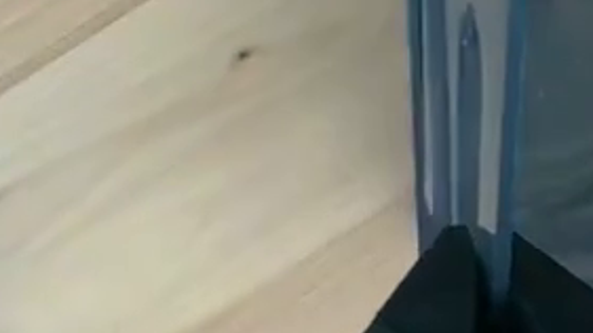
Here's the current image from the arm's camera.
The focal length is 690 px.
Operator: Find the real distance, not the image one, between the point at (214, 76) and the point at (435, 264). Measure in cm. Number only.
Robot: 15.4
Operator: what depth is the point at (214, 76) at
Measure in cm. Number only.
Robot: 23.4
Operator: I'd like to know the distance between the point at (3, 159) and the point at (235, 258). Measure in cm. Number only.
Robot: 8.4
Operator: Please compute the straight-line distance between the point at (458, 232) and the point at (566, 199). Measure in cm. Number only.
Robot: 12.9
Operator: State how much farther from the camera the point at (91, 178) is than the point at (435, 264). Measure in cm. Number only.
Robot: 15.1
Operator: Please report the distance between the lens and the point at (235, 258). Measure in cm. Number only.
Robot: 24.4
